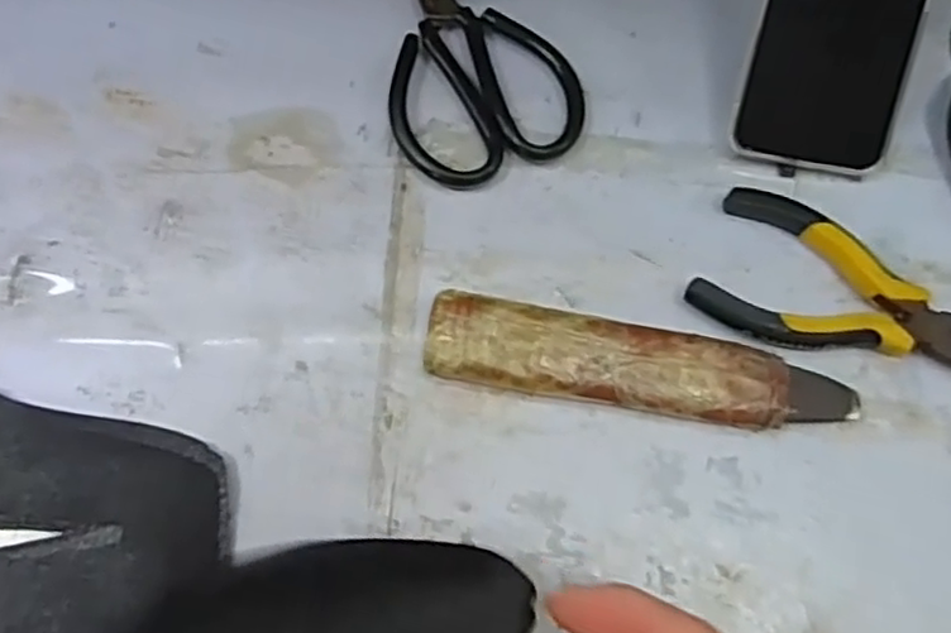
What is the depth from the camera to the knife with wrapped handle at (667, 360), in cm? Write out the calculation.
Edge pixels: (426, 329), (859, 412)
Actual size parallel to the image plane ~ 20.0 cm
Size in pixels = sqrt((859 - 426)**2 + (412 - 329)**2) = 441 px
Focal length ~ 820 px
Depth = focal length * actual size / size in pixels = 820 * 20.0 / 441 = 37.2 cm
